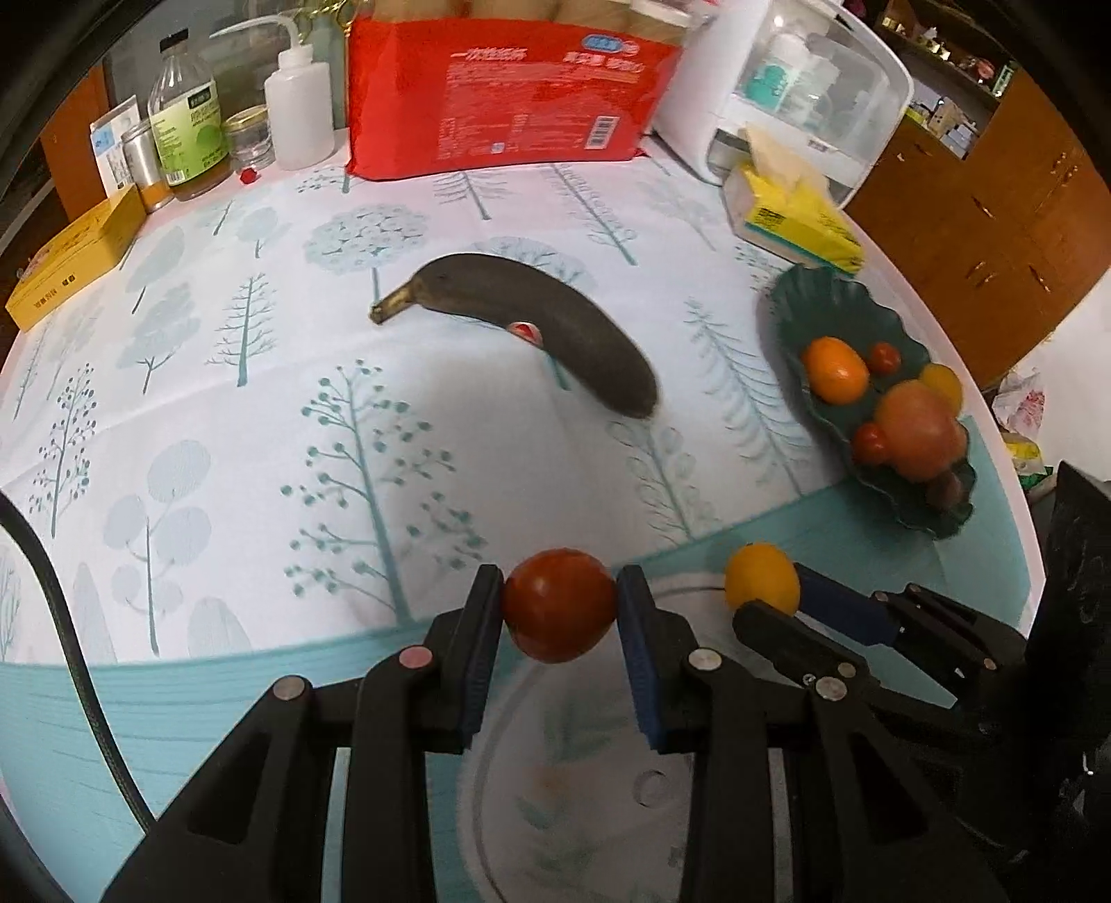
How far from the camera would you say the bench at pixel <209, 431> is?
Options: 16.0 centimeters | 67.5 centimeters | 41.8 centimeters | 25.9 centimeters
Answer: 16.0 centimeters
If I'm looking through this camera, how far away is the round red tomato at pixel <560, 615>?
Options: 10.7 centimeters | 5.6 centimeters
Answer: 10.7 centimeters
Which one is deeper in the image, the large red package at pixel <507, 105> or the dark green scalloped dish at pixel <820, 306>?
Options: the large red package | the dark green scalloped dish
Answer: the dark green scalloped dish
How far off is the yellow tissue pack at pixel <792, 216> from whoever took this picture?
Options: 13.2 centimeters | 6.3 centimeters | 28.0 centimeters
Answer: 28.0 centimeters
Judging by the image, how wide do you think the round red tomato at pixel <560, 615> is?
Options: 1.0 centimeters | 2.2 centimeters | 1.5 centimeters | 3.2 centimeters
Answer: 3.2 centimeters
